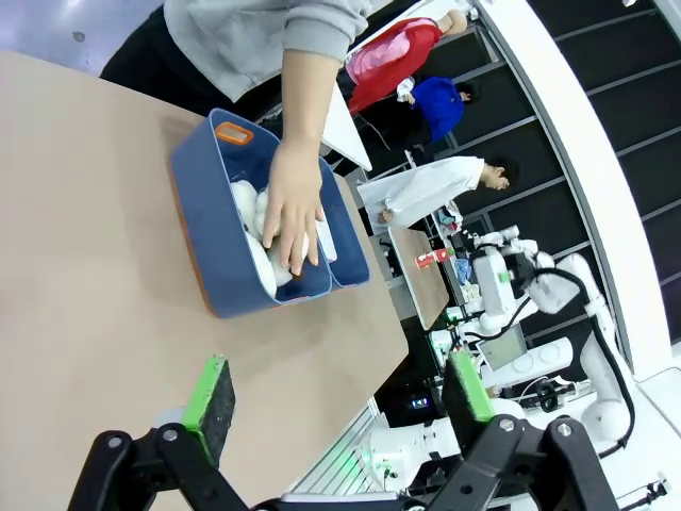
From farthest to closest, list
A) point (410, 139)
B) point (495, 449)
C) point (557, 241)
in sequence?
1. point (557, 241)
2. point (410, 139)
3. point (495, 449)

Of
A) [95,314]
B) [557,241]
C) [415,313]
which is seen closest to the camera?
[95,314]

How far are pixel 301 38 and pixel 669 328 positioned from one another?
498.2cm

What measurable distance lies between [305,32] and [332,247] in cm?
40.1

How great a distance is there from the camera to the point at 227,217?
439 millimetres

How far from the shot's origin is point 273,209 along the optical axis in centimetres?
50.8

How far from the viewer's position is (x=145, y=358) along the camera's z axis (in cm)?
35.6

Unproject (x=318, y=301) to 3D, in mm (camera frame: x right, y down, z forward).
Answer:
(-41, 78, 743)

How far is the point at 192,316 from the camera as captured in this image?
439 mm

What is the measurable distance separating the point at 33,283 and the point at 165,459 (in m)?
0.294

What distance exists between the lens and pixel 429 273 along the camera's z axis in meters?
2.426

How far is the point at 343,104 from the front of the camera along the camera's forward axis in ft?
5.558

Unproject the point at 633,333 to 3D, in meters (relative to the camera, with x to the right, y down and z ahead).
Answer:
(3.424, 0.845, 3.523)

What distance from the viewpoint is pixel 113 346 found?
32.6 cm

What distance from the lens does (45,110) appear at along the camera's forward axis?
316 mm

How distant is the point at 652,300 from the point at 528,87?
2936mm

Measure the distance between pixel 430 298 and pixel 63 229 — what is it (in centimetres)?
209.5

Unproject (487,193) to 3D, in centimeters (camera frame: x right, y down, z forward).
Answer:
(179.8, -82.7, 441.9)

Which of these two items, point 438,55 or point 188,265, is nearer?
point 188,265

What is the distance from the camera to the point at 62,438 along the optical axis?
0.238 m

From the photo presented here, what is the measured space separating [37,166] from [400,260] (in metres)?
1.751

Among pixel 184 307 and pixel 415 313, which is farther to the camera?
pixel 415 313

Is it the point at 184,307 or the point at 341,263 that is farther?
the point at 341,263
